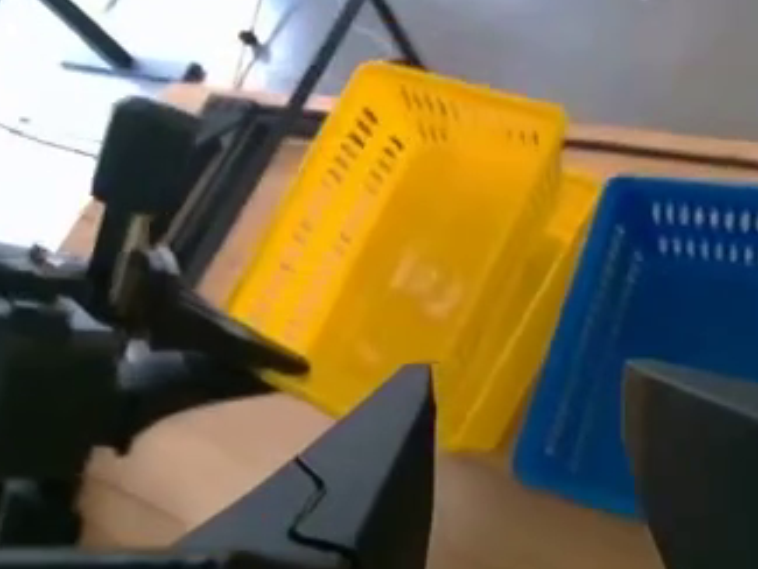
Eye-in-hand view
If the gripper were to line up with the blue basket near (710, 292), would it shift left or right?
right
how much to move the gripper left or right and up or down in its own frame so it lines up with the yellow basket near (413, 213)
1.6 in to the left, 3.3 in down
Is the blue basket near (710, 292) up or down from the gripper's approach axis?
down
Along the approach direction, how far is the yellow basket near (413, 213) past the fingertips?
14.6 in
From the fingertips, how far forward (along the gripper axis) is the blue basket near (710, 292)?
10.5 in
